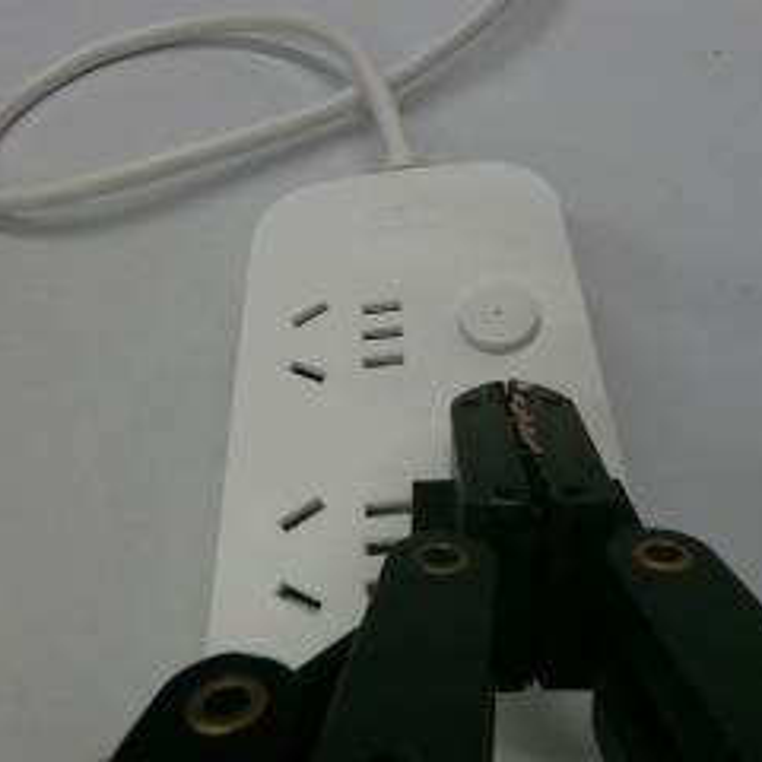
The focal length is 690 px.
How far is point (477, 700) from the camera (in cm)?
5.1
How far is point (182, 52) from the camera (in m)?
0.246
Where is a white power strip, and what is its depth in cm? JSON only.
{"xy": [414, 293], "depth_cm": 13.6}
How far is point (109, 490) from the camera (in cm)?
15.4
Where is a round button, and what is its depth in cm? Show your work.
Location: (500, 312)
Edge pixels: (461, 320), (538, 320)
Size in the image = 538 - 461 = 77 px
Real size ≈ 1.4 cm
Distance = focal length · real size / size in the image = 690 · 1.4 / 77 = 12.5 cm
